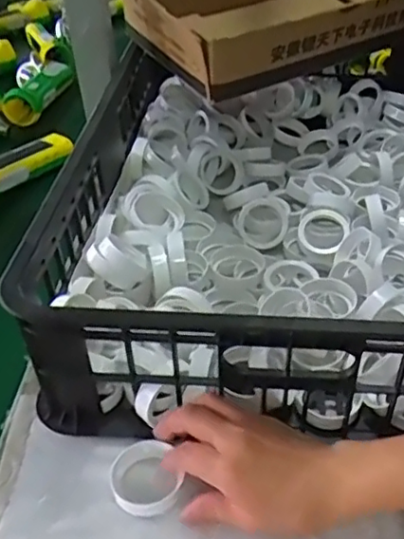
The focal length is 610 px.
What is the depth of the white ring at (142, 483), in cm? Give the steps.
Edge pixels: (148, 439), (147, 517)
Actual size ~ 5.7 cm
Size in pixels = sqrt((148 - 147)**2 + (517 - 439)**2) = 78 px
Distance from the camera = focal length * actual size / size in pixels = 610 * 5.7 / 78 = 44.6 cm
